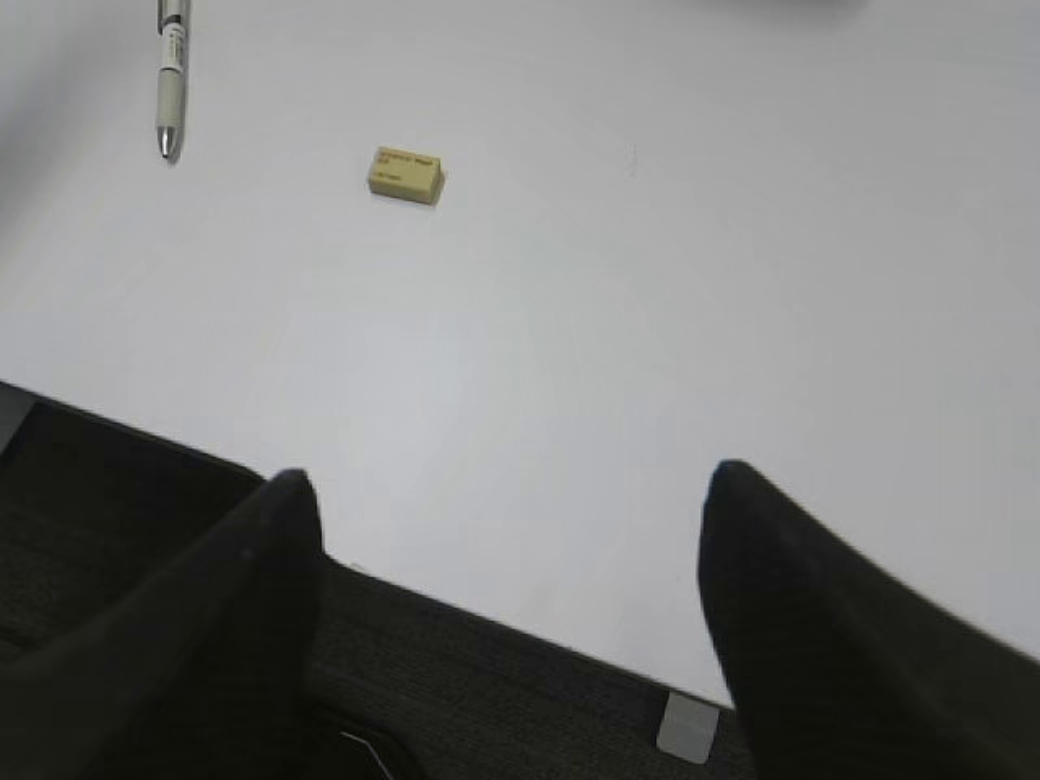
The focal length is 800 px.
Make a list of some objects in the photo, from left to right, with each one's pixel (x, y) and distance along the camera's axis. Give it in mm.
- white pen: [171, 56], 418 mm
- small yellow box: [394, 173], 382 mm

